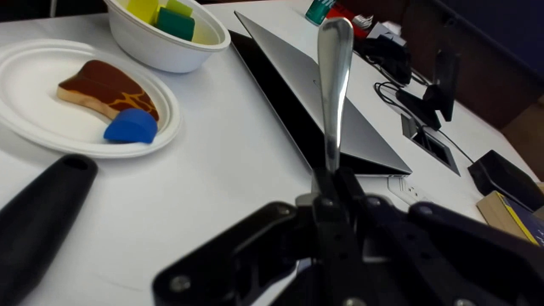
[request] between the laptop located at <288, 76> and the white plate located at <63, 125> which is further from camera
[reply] The laptop.
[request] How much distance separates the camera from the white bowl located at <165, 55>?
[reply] 13.8 in.
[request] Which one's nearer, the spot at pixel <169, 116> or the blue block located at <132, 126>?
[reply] The blue block located at <132, 126>.
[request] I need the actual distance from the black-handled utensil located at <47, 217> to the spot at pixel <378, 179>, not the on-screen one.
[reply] 16.7 in.
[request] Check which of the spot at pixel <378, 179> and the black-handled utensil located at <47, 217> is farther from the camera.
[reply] The spot at pixel <378, 179>.
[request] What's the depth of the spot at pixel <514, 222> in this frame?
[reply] 21.9 in.
